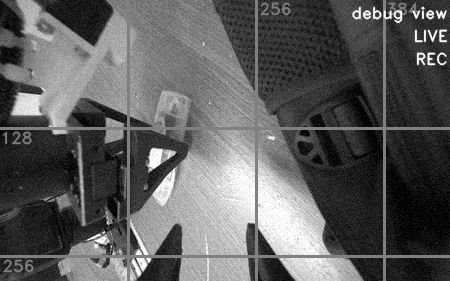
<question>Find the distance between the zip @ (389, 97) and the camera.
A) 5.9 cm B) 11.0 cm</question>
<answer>A</answer>
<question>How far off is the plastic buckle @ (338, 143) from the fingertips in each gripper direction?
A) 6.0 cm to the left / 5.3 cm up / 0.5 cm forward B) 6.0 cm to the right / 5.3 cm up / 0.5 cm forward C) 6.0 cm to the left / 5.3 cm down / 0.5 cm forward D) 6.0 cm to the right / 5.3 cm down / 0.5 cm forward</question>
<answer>B</answer>
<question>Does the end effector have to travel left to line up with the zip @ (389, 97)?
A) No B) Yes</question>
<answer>A</answer>
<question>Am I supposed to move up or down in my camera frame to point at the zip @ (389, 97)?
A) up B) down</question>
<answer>A</answer>
